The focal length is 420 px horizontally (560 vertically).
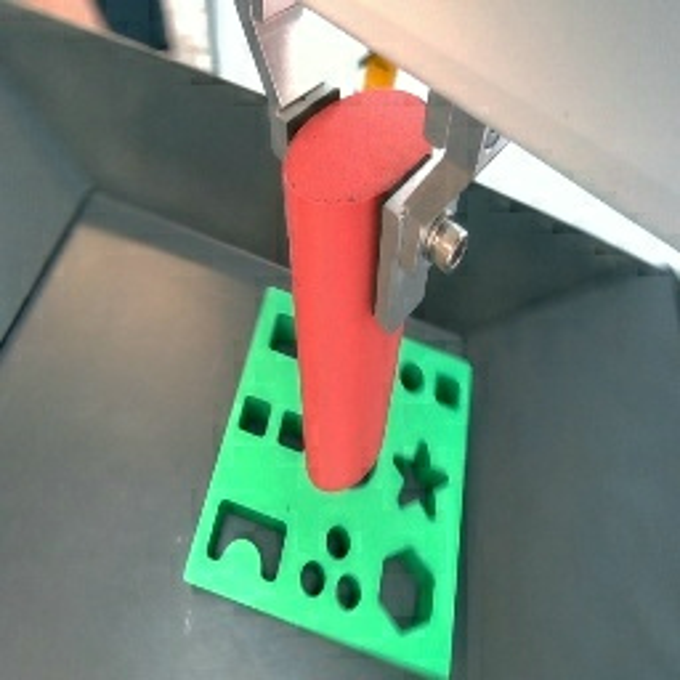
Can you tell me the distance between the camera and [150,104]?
0.44 metres

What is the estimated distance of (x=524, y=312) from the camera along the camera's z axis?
479 mm

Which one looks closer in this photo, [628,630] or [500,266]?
[628,630]

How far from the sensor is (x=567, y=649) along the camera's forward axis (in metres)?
0.32

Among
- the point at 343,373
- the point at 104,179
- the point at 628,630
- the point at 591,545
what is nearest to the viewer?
the point at 343,373

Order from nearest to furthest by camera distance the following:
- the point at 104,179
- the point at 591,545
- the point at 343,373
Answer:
the point at 343,373, the point at 591,545, the point at 104,179

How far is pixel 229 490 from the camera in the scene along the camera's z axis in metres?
0.37

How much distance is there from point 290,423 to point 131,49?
323mm

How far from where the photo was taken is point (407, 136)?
129 mm

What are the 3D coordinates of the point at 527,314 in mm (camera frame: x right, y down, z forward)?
(226, -22, 477)

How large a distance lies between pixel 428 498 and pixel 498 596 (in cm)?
8.7

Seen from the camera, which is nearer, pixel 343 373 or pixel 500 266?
pixel 343 373

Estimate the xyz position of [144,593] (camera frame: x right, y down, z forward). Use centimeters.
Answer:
(-17.0, 17.3, 37.4)

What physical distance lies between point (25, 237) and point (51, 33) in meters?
0.16

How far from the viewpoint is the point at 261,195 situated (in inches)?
18.61

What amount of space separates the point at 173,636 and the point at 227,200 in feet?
1.13

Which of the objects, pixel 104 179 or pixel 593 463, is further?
pixel 104 179

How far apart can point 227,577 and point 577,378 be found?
1.172ft

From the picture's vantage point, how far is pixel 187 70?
0.41 meters

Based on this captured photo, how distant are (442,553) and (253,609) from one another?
17.8 cm

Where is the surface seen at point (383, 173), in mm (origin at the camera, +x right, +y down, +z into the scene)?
(15, -37, 121)

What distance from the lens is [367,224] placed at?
0.403 ft

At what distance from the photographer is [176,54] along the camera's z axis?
0.46 meters
